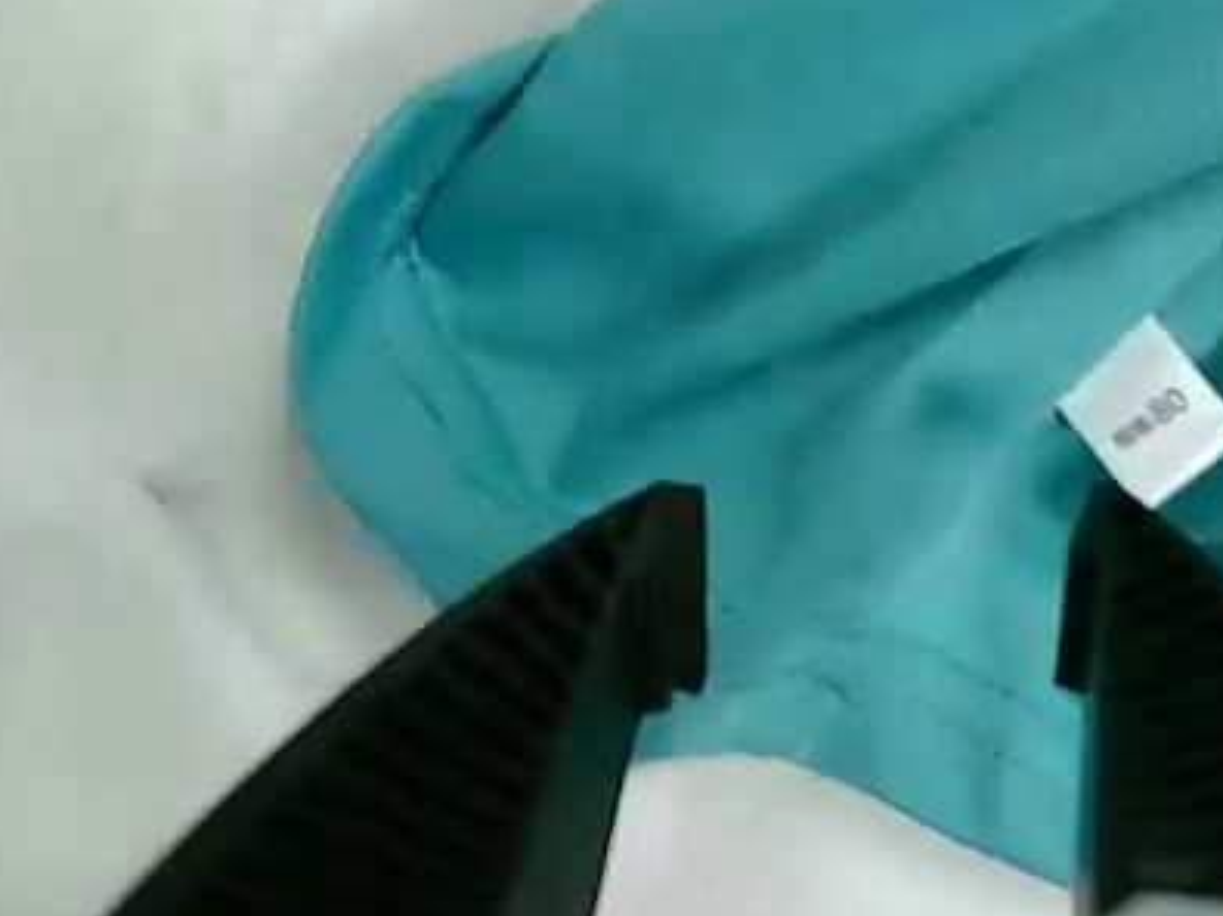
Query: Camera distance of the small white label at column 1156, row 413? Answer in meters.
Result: It's about 0.166 m away.
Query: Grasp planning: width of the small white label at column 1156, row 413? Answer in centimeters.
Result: Looks like 1.5 cm.
